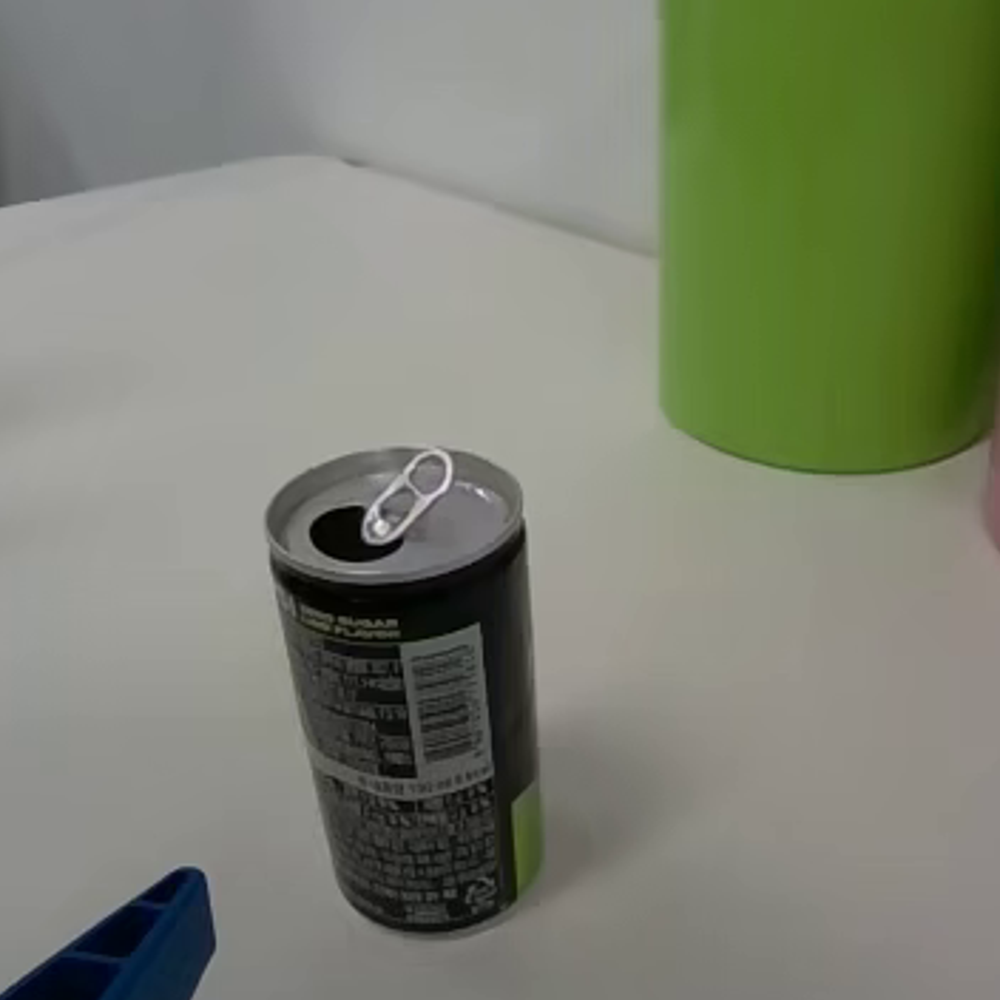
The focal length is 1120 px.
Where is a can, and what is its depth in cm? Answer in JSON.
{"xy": [416, 688], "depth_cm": 21.7}
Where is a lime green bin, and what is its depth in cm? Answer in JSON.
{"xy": [856, 89], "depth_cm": 37.0}
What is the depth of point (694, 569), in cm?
39.5
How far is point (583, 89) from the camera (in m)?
0.656
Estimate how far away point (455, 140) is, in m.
0.749
